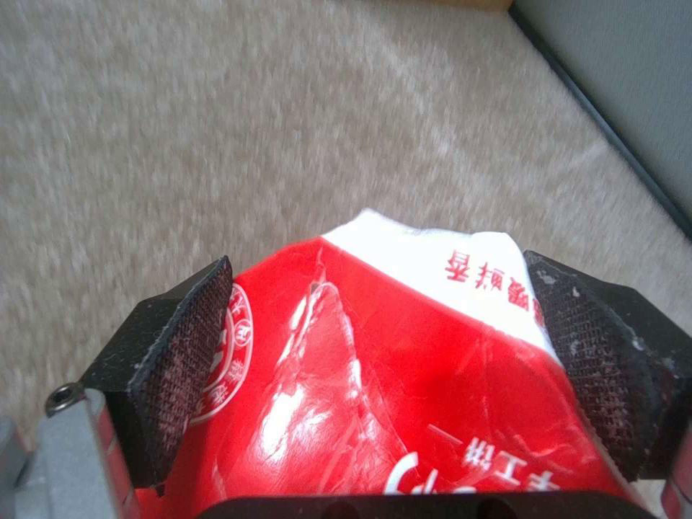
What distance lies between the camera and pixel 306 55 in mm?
253

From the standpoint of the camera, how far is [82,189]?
0.499 ft

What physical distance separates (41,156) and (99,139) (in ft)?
0.072

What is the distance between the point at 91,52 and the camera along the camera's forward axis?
0.179 meters

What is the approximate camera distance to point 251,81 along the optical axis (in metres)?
0.220

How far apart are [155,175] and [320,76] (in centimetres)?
12.8

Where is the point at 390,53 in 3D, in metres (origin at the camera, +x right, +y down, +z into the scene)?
(0.036, -0.132, 0.301)

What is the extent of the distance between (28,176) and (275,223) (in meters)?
0.103

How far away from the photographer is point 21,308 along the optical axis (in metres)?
0.128

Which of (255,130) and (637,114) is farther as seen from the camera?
(637,114)

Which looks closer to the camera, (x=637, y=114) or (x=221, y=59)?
(x=221, y=59)

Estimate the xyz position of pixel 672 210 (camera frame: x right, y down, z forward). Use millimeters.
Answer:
(372, -42, 403)

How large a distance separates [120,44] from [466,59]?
0.304m

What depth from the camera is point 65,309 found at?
13.3 centimetres

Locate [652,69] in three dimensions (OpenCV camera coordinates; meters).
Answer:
(0.341, -0.160, 0.394)

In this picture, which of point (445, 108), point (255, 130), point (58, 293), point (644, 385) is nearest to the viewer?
point (644, 385)

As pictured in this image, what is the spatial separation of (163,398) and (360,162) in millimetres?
171

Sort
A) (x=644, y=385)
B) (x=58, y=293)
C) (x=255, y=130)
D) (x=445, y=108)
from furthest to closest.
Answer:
1. (x=445, y=108)
2. (x=255, y=130)
3. (x=58, y=293)
4. (x=644, y=385)

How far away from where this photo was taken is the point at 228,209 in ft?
0.580

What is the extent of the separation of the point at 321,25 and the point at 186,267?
191 mm

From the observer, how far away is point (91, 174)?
0.156 meters

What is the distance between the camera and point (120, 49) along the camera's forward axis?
0.188 meters

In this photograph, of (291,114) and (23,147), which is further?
(291,114)
